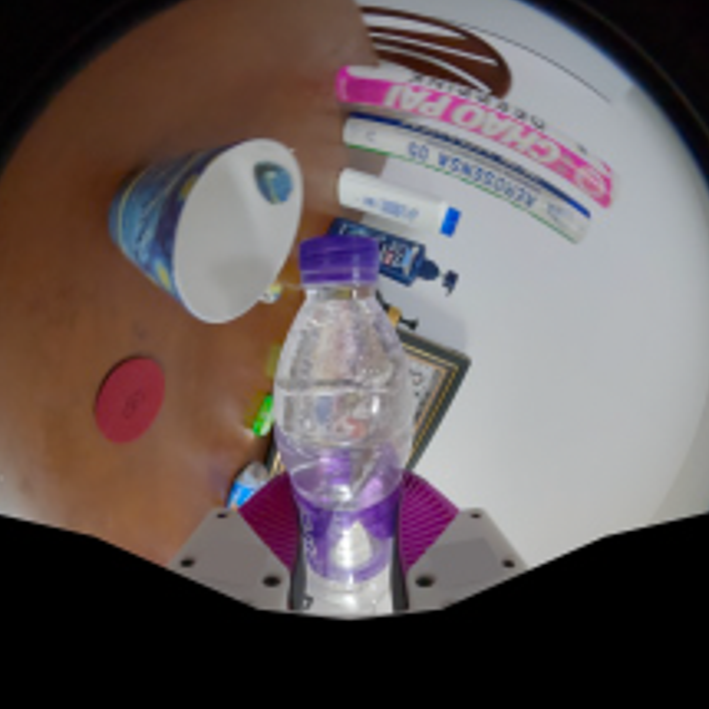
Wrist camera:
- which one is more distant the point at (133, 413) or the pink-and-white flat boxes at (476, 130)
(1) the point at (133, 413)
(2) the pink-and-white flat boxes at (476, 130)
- 2
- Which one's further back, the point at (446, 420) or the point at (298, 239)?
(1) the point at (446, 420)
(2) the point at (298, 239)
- 1
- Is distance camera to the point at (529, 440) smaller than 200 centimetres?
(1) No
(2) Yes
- 2
